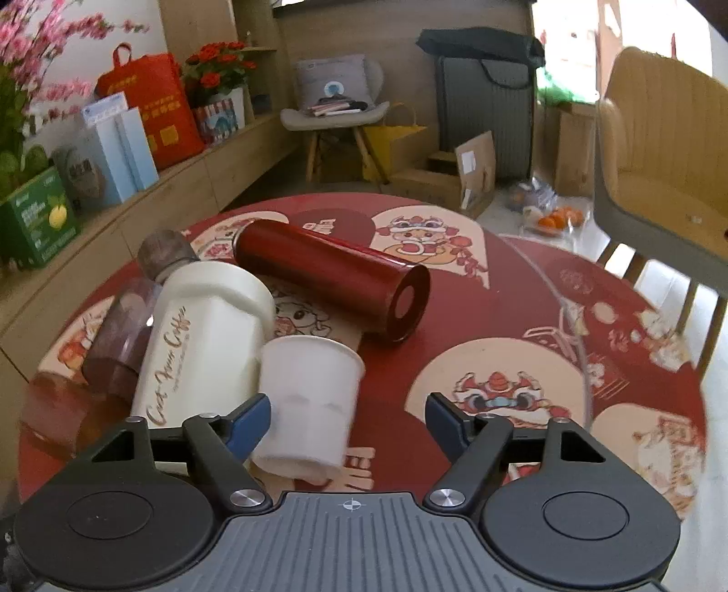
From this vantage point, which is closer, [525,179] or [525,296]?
[525,296]

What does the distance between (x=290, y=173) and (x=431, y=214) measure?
1.49 meters

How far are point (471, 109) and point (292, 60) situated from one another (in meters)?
1.00

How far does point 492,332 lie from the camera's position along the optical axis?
0.833 feet

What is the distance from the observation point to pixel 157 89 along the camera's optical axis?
29.19 inches

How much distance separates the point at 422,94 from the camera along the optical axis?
141.7 centimetres

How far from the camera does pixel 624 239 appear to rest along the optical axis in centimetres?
43.6

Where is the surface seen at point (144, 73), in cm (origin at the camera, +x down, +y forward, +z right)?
(-74.1, 68.2, -63.6)

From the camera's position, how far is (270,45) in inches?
51.91

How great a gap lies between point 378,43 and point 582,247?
1.35 meters

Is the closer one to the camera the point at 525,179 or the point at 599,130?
the point at 599,130

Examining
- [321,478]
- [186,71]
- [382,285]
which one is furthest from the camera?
[186,71]

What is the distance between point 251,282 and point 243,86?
4.425ft

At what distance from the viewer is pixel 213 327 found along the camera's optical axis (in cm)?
17.9

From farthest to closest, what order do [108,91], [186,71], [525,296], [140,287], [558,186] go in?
[558,186]
[186,71]
[108,91]
[525,296]
[140,287]

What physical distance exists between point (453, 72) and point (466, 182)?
1.981 feet

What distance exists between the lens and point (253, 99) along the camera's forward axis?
1.42 meters

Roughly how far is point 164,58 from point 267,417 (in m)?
1.19

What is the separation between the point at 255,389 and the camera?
0.616ft

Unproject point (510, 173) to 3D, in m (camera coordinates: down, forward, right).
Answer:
(-0.698, 1.422, 0.766)

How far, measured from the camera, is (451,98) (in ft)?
4.13

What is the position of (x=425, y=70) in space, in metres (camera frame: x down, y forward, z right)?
(-1.218, 1.325, 0.359)

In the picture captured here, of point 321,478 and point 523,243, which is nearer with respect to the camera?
point 321,478
